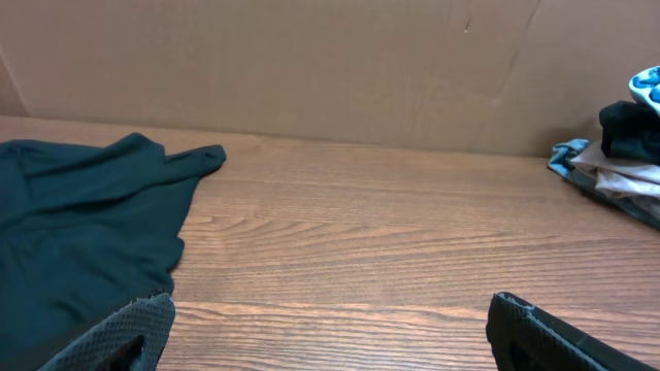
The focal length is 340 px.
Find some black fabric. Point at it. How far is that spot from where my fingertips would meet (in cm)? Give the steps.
Where the fingertips would meet: pixel (327, 304), depth ≈ 9.5 cm
Black fabric: pixel (629, 120), depth ≈ 46.8 cm
Forward = object depth − fingertip depth = 46.8 − 9.5 = 37.3 cm
Right of the fingertips ≈ 42.2 cm
Down from the fingertips ≈ -12.7 cm
Total distance = √(forward² + right² + down²) = √(37.3² + 42.2² + (-12.7)²) = 57.7 cm
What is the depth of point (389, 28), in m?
0.52
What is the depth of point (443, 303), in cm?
31.8
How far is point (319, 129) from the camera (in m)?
0.61
